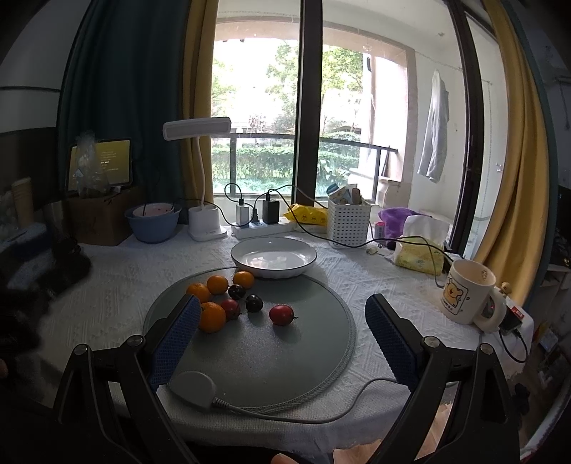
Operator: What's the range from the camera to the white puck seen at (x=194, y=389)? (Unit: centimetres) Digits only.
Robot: 17.2
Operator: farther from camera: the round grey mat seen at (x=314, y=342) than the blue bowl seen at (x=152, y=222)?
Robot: No.
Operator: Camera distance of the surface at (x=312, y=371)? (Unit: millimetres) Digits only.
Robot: 216
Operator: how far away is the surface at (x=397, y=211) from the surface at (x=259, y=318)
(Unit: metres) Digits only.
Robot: 0.515
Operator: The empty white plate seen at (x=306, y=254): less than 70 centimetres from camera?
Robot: Yes.
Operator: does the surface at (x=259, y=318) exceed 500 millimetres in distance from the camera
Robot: No.
